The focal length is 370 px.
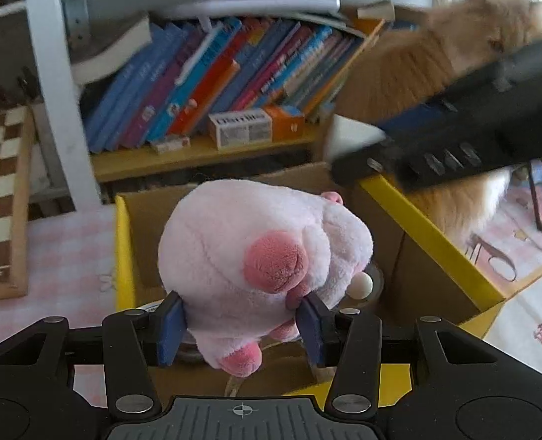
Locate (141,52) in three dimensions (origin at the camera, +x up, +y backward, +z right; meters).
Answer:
(0.244, -0.478, -0.187)

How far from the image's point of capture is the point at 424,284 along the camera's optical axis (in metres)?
0.286

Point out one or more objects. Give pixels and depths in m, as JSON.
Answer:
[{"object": "open yellow box", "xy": [432, 241], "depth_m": 0.270}, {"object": "counter", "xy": [70, 256], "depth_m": 0.404}, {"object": "pink plush toy", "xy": [263, 256], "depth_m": 0.112}, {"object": "charger", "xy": [350, 137], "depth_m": 0.196}]

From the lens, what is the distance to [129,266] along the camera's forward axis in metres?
0.258

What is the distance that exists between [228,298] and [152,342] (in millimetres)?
34

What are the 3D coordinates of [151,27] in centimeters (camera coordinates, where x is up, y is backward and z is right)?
(28.1, -46.8, -17.1)

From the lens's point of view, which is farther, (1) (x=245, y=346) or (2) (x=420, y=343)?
(1) (x=245, y=346)

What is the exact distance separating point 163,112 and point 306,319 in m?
0.499

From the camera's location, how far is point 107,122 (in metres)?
0.514

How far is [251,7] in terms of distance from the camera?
394mm

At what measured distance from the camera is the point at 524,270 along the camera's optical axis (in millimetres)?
388

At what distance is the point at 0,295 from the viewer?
325 mm

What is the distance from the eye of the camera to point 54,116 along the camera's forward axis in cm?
40.2

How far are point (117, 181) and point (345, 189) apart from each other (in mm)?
354

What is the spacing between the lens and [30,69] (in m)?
0.542

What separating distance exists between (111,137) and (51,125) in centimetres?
12.8

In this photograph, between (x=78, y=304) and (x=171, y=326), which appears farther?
(x=78, y=304)

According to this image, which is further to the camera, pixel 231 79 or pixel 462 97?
pixel 231 79
